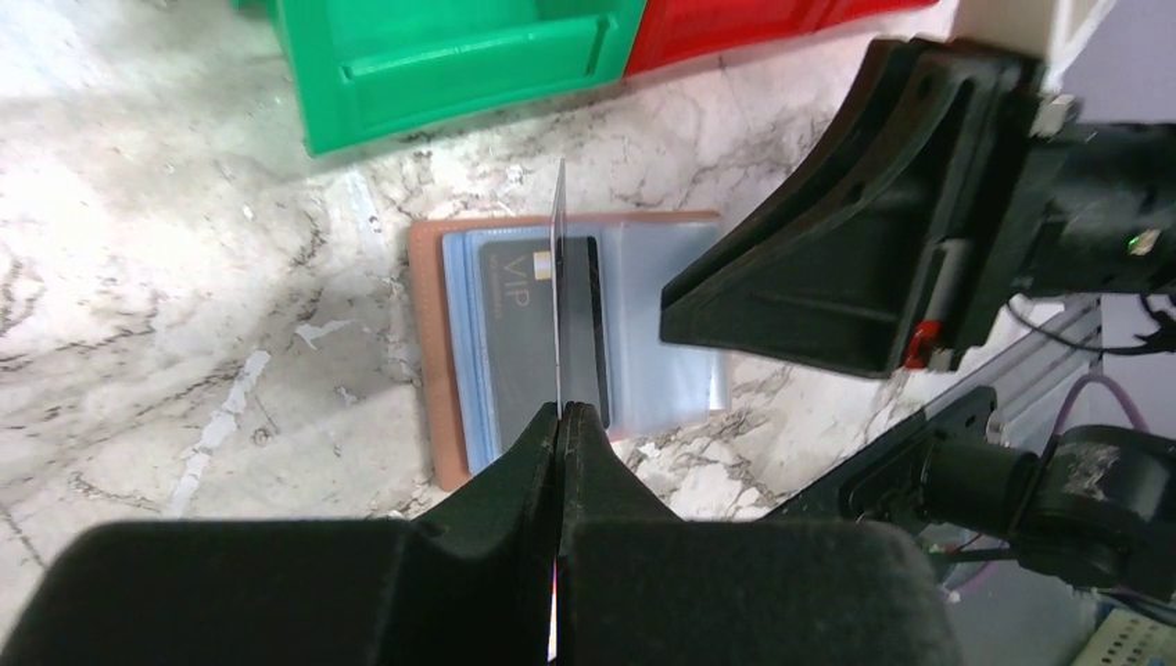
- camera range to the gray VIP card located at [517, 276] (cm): 23.8
